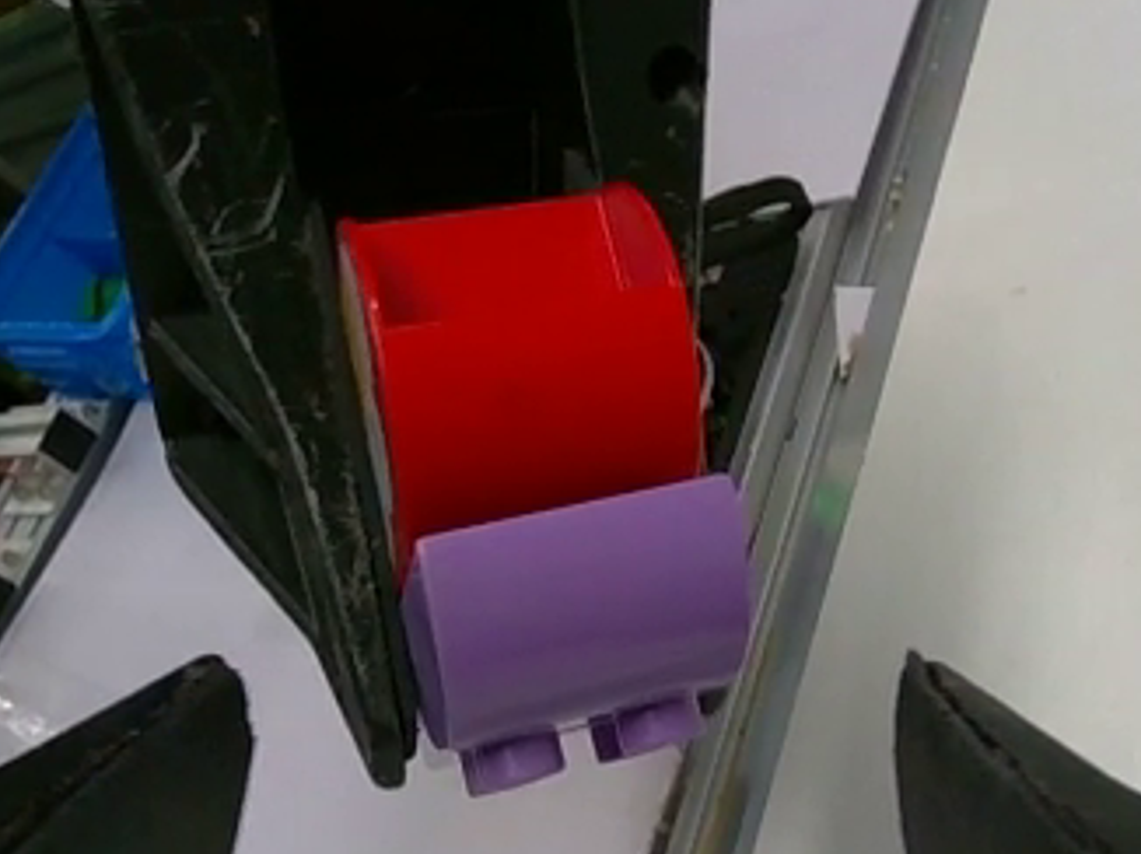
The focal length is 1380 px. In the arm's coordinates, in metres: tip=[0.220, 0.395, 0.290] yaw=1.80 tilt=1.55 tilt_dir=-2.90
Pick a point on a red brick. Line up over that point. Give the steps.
Red brick: at (526, 369)
Spot straight below the gripper: (573, 683)
Offset right in the image ≈ 0.011 m (measured in the arm's xy plane; from this camera angle, the point appears left of the landing spot)
Offset up in the image ≈ 0.020 m
Image right, in the arm's axes = (cos(yaw), sin(yaw)) = (cos(1.80), sin(1.80)) = (-0.227, 0.974)
Image up, in the arm's axes = (-sin(yaw), cos(yaw)) = (-0.974, -0.227)
Move = offset right × image right + offset up × image up = 0.011 × (-0.227, 0.974) + 0.020 × (-0.974, -0.227) = (-0.022, 0.006) m
Goal = tip + move = (0.220, 0.395) + (-0.022, 0.006) = (0.198, 0.401) m
Distance to move = √((-0.022)² + 0.006²) = 0.023 m
Lined up to begin with (within 0.02 m)? 0.023 ≥ 0.02, so no
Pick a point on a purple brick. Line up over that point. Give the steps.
Purple brick: at (579, 614)
Spot straight below the gripper: (573, 683)
Offset right in the image ≈ 0.010 m
Offset up in the image ≈ -0.002 m
Image right, in the arm's axes = (cos(yaw), sin(yaw)) = (cos(1.80), sin(1.80)) = (-0.227, 0.974)
Image up, in the arm's axes = (-sin(yaw), cos(yaw)) = (-0.974, -0.227)
Move = offset right × image right + offset up × image up = 0.010 × (-0.227, 0.974) + (-0.002) × (-0.974, -0.227) = (0.000, 0.010) m
Goal = tip + move = (0.220, 0.395) + (0.000, 0.010) = (0.220, 0.405) m
Distance to move = √(0.000² + 0.010²) = 0.010 m
Lined up to begin with (within 0.02 m)? 0.010 < 0.02, so yes
